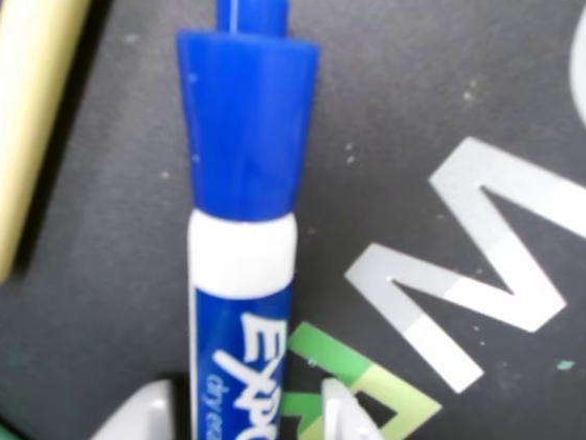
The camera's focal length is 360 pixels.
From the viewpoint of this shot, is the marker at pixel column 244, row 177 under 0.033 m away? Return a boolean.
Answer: False
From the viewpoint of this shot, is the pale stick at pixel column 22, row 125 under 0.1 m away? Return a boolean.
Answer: True
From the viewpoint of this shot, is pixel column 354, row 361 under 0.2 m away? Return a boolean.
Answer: True
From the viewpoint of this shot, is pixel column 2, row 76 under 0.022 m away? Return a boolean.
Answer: False
